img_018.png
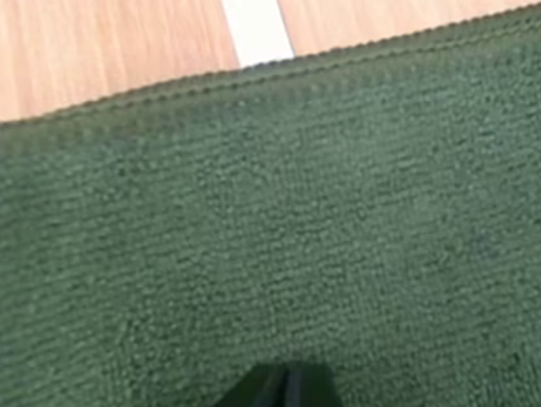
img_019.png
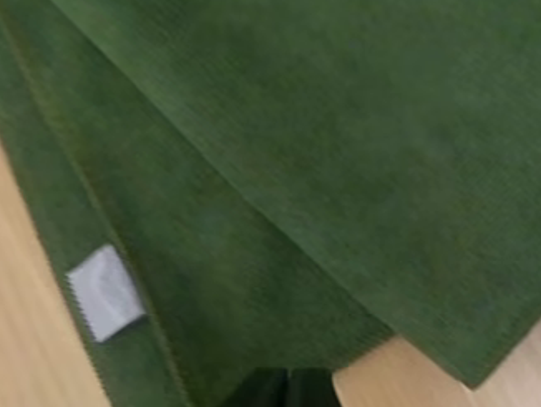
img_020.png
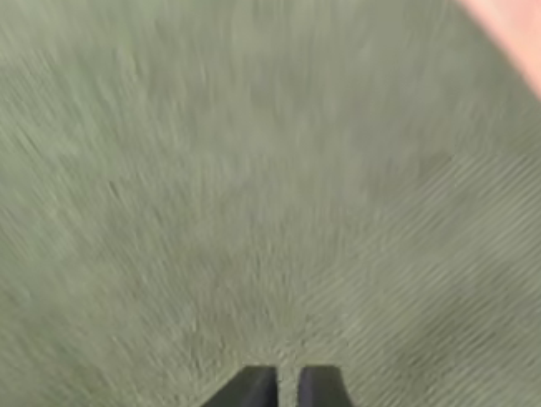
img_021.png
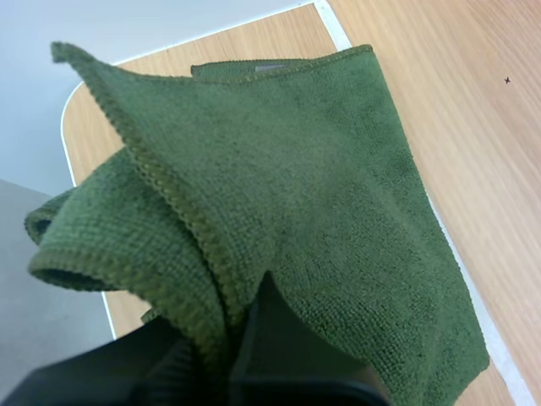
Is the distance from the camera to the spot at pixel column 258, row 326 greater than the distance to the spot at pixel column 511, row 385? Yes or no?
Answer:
no
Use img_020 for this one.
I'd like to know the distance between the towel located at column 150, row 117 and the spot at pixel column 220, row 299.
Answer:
about 6.7 centimetres
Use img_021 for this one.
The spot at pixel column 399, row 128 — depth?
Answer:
about 22.9 centimetres
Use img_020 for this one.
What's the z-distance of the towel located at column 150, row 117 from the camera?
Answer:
about 22.7 centimetres
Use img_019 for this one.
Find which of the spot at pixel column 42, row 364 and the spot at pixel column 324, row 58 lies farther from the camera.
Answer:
the spot at pixel column 42, row 364
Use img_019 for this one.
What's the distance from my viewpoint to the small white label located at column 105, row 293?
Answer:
about 26.4 centimetres
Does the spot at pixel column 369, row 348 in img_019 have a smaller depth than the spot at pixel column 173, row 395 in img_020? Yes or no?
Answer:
no
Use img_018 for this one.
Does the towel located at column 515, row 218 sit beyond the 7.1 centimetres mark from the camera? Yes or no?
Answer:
yes
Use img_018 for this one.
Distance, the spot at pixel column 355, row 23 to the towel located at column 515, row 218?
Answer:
about 5.6 centimetres
